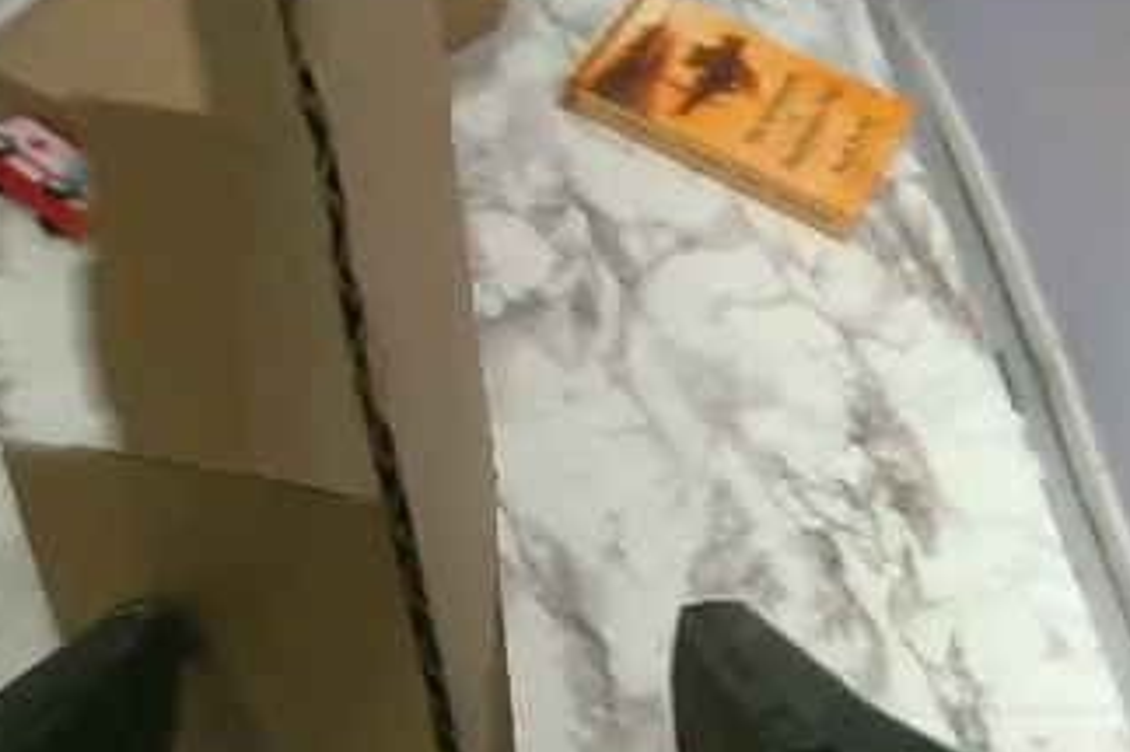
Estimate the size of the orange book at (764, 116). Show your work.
Actual size ≈ 17.8 cm
Opposite edges: (597, 35), (887, 176)
Size in pixels = √((887 − 597)² + (176 − 35)²) = 322 px
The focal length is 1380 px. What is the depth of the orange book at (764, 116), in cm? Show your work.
Depth = focal length × actual size / size in pixels = 1380 × 17.8 / 322 = 76.3 cm
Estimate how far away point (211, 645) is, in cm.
15.4
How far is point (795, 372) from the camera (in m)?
0.67
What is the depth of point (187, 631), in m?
0.15
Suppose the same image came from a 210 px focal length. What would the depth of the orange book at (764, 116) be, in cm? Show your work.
Depth = focal length × actual size / size in pixels = 210 × 17.8 / 322 = 11.6 cm
